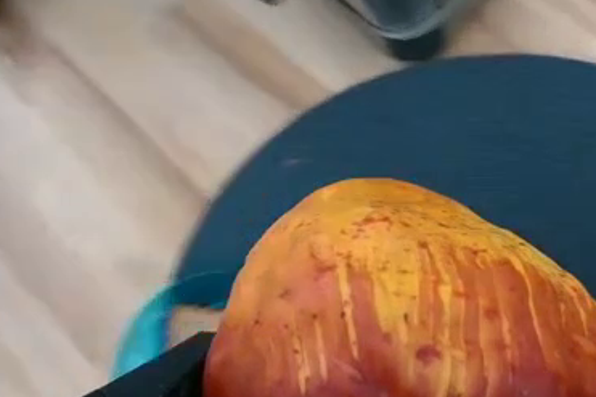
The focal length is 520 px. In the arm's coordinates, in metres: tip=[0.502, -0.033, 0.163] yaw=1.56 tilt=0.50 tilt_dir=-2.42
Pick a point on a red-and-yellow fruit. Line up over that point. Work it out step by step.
Red-and-yellow fruit: at (412, 364)
Going straight down, the gripper lands at: (409, 341)
Offset right in the image ≈ 0.011 m
Offset up in the image ≈ 0.004 m
Image right, in the arm's axes = (cos(yaw), sin(yaw)) = (cos(1.56), sin(1.56)) = (0.011, 1.000)
Image up, in the arm's axes = (-sin(yaw), cos(yaw)) = (-1.000, 0.011)
Move = offset right * image right + offset up * image up = 0.011 * (0.011, 1.000) + 0.004 * (-1.000, 0.011) = (-0.004, 0.011) m
Target = tip + move = (0.502, -0.033) + (-0.004, 0.011) = (0.498, -0.022) m
Length of the move = sqrt((-0.004)^2 + 0.011^2) = 0.012 m
Already lined up (within 0.02 m)? 0.012 < 0.02, so yes
